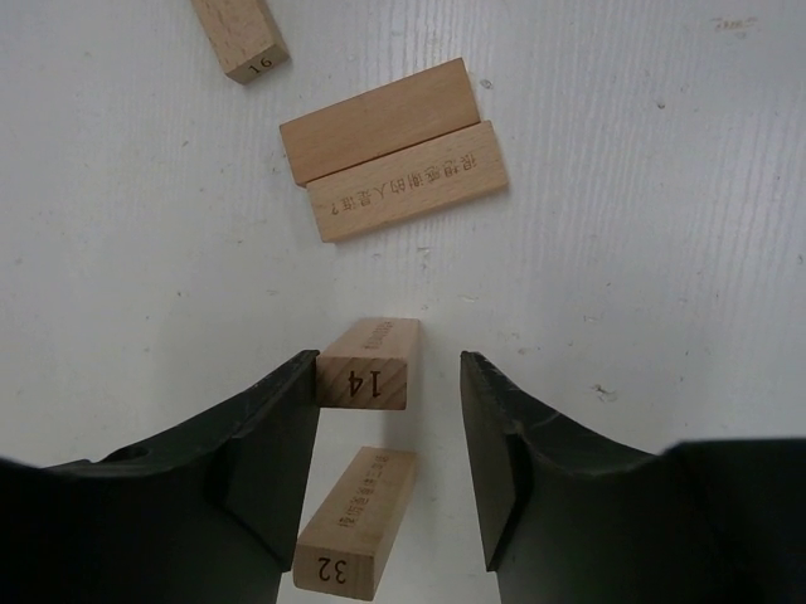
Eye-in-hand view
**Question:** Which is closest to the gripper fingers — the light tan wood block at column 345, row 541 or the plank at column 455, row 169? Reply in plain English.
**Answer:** For the light tan wood block at column 345, row 541 versus the plank at column 455, row 169, the item nearer the tool tip is the light tan wood block.

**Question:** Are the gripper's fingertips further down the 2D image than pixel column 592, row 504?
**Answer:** No.

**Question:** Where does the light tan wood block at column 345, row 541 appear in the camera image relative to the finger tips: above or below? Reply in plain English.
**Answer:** The light tan wood block at column 345, row 541 appears below the finger tips in the camera image.

